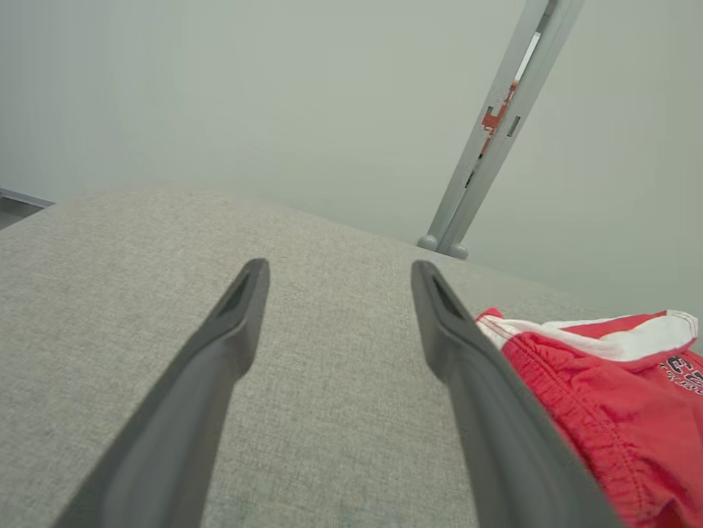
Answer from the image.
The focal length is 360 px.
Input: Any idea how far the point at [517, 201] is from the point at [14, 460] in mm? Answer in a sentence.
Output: My estimate is 739 millimeters.
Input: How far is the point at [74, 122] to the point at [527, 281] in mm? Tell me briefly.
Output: Roughly 840 millimeters.
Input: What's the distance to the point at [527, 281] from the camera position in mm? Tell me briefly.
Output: About 412 millimeters.
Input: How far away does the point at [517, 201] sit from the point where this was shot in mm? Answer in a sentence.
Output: I'd estimate 684 millimeters.
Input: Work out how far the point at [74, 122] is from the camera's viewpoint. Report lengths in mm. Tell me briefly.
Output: 651 millimeters from the camera.
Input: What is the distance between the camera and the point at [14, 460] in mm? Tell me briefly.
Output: Around 143 millimeters.
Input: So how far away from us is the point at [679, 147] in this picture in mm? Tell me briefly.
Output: Estimated at 607 millimeters.
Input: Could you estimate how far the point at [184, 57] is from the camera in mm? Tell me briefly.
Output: 583 millimeters, roughly.
